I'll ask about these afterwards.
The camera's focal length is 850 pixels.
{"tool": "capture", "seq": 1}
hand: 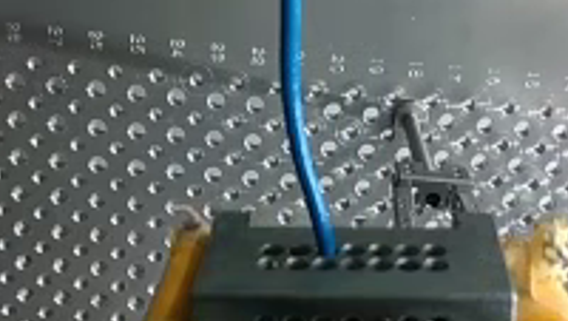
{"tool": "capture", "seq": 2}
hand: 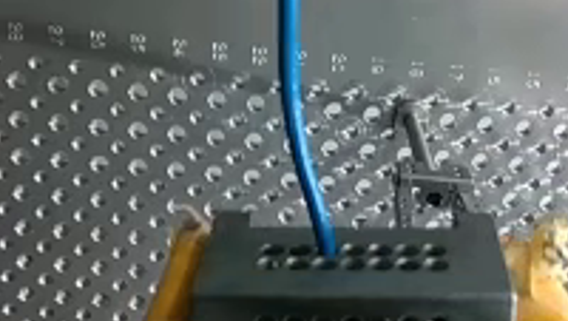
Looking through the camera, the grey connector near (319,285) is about eleven centimetres away.
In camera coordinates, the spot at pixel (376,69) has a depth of forty-three centimetres.
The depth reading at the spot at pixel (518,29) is forty-two centimetres.
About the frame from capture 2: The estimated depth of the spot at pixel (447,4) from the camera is forty-two centimetres.
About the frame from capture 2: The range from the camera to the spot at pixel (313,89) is forty-four centimetres.
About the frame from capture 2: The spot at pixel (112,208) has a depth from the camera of forty-six centimetres.
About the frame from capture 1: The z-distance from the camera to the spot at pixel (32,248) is forty-seven centimetres.
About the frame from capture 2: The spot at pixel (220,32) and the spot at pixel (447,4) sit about eleven centimetres from each other.
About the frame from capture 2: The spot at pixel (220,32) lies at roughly forty-three centimetres from the camera.
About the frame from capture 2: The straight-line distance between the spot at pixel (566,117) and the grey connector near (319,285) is thirty-five centimetres.
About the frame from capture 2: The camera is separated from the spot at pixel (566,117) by forty-three centimetres.
